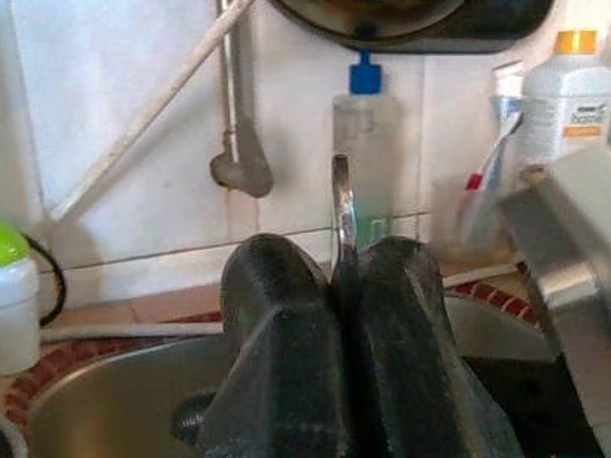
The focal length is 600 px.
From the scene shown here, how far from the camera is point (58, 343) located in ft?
1.46

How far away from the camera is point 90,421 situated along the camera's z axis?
42.4 centimetres

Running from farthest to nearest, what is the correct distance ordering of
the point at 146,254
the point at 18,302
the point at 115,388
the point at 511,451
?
the point at 146,254 → the point at 115,388 → the point at 18,302 → the point at 511,451

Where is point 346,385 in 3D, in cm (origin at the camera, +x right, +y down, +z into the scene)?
(0.4, 1.7, 6.5)

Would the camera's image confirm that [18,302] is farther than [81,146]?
No

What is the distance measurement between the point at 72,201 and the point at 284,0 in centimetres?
24.1

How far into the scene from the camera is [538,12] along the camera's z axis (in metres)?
0.60

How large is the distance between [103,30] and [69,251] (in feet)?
0.59

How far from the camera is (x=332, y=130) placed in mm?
589

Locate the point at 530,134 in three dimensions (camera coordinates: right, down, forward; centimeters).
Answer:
(24.0, -10.0, 64.9)

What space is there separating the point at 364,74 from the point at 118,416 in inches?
14.05

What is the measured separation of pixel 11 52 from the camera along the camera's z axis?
44.8 cm

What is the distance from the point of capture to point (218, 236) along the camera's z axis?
55.9 centimetres

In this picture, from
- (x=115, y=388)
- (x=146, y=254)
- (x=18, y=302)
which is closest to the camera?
(x=18, y=302)

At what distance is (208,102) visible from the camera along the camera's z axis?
0.53 m

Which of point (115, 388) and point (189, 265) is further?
point (189, 265)

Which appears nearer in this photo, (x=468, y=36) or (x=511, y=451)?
(x=511, y=451)

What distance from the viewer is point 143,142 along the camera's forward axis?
50.7 cm

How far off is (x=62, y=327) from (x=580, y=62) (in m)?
0.56

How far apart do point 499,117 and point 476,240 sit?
12.1cm

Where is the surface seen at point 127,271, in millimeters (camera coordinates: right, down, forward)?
(-159, 38, 524)

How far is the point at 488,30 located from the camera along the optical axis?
0.59 meters
